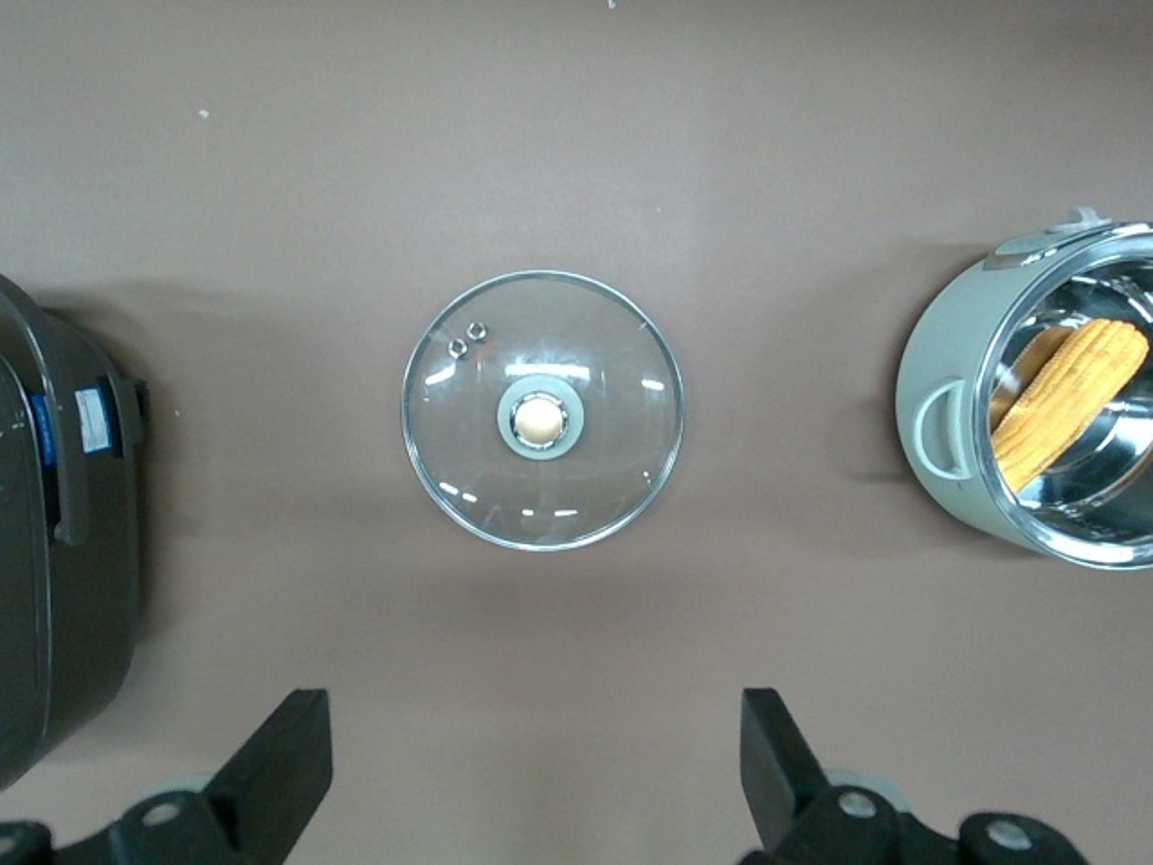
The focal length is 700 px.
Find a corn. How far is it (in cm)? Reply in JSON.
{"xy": [1063, 402], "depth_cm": 53.6}
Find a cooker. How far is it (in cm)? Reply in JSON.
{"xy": [62, 541], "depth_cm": 47.5}
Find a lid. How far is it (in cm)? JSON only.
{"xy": [543, 413], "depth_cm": 56.0}
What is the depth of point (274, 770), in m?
0.12
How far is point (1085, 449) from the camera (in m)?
0.57
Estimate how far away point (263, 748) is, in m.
0.12
